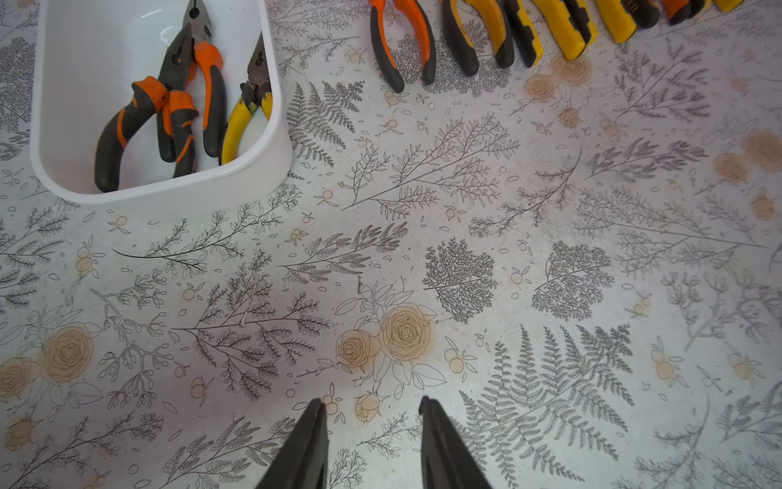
How far does the arm still need to advance before the fingertips are even with the orange-and-black handle at 150,92, in cm? about 18.4cm
is the orange-and-black handle at 150,92 more right than the gripper fingers no
Looking at this wrist-camera photo, should the end effector go up or down to be pointed right at the orange pliers at 378,38? up
How far vertically does the orange-and-black handle at 150,92 sit from the gripper's forward line, in the gripper's own frame, in cm? up 9.7cm
Robot self-check: advance 51cm in gripper direction; still short of the orange pliers at 378,38? no
How far laterally do the gripper fingers have to travel to be aligned with the orange pliers at 378,38, in cm? left 0.2cm
